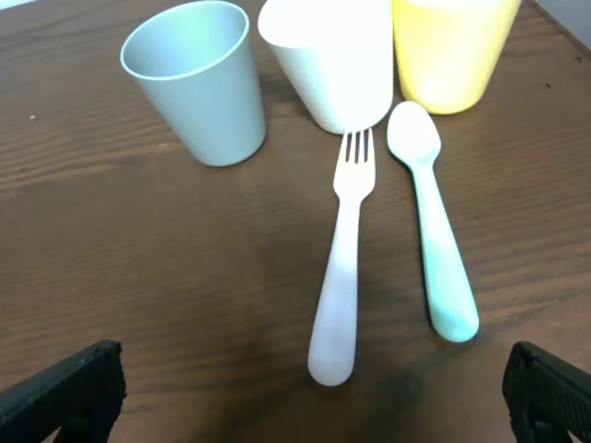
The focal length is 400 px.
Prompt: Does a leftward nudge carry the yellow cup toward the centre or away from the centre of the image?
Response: Toward the centre

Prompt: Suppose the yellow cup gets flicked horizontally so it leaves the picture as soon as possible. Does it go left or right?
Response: Right

